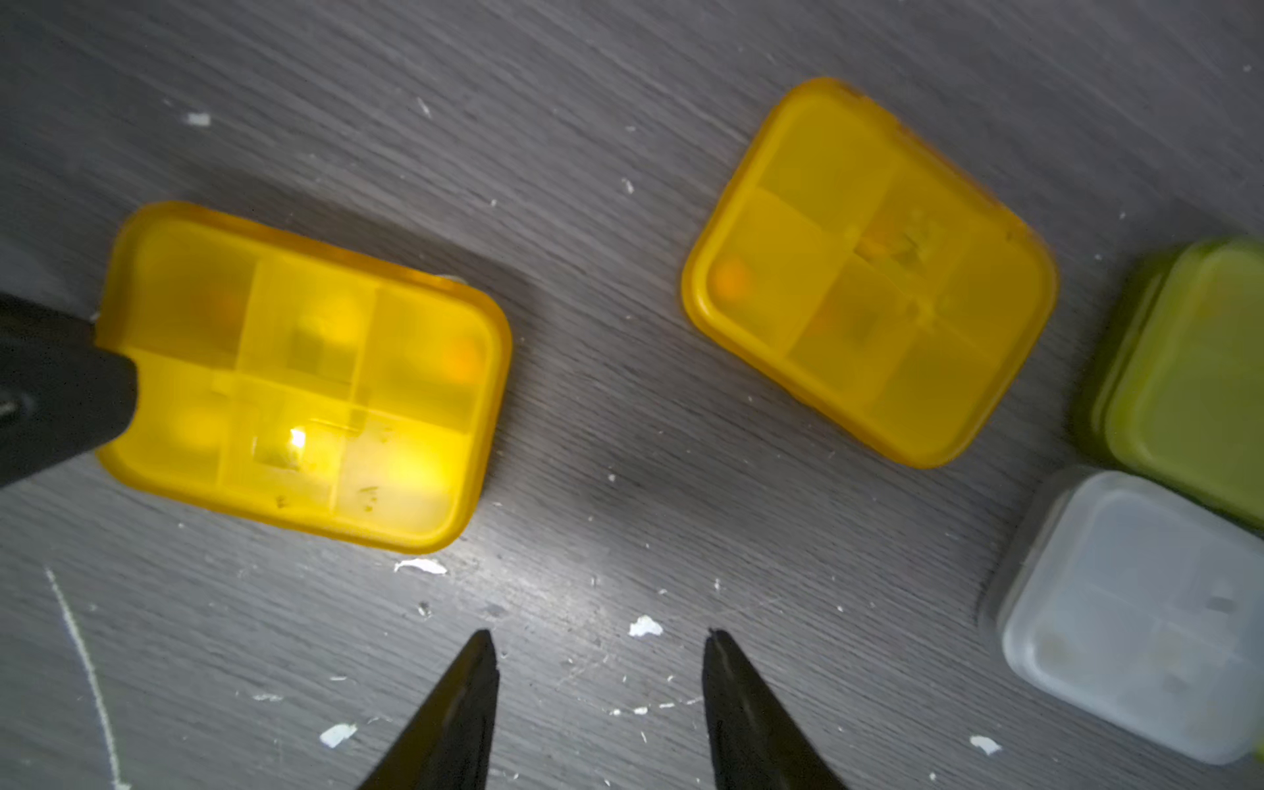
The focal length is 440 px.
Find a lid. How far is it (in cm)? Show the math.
Location: (322, 366)
Edges: (255, 518), (332, 247)
Span in pixels = sqrt((332 - 255)^2 + (518 - 247)^2) = 282 px
Real span ≈ 6.8 cm
Distance = focal length * real span / span in pixels = 440 * 6.8 / 282 = 10.6 cm
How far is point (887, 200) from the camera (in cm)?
11.7
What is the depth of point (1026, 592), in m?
0.142
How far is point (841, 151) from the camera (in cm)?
11.7
